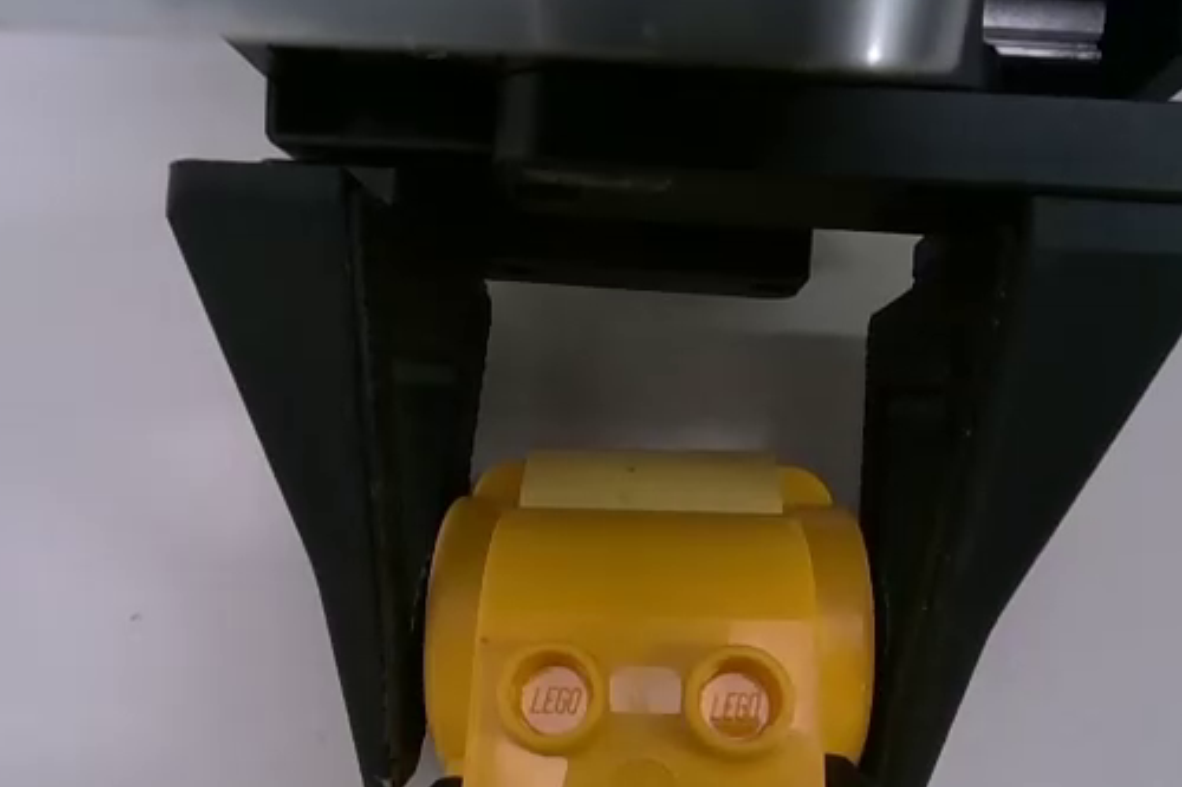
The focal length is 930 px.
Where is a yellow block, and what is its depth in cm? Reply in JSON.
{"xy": [648, 667], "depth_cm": 8.5}
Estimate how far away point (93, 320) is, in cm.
16.4
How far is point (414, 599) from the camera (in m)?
0.111
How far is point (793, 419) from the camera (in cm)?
15.5
